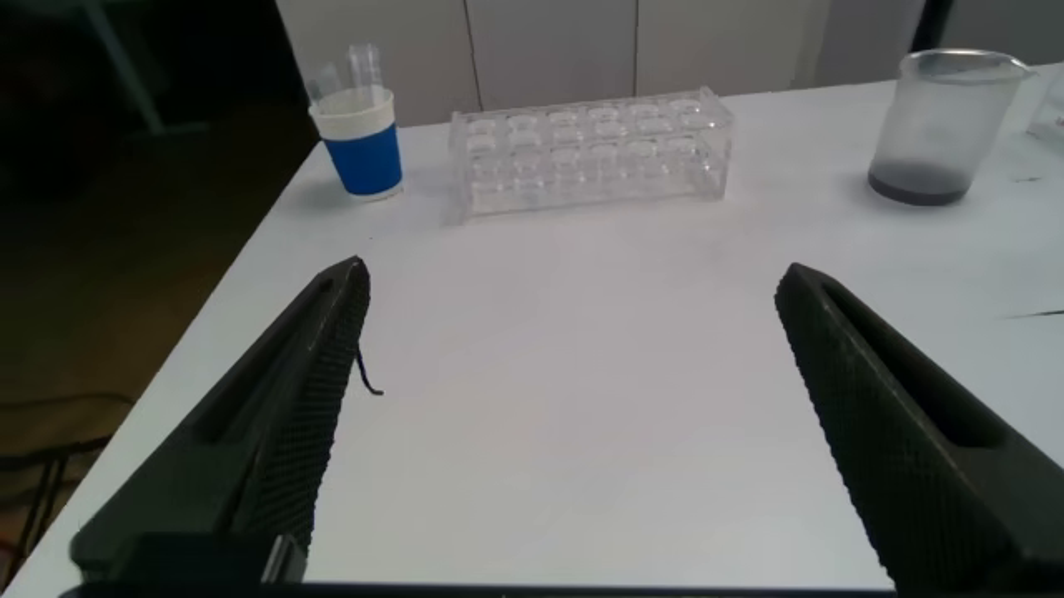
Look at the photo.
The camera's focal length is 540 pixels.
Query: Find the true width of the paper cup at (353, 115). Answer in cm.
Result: roughly 6.2 centimeters
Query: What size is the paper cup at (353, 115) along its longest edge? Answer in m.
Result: roughly 0.101 meters
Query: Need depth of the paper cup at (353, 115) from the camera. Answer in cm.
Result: roughly 47.5 centimeters
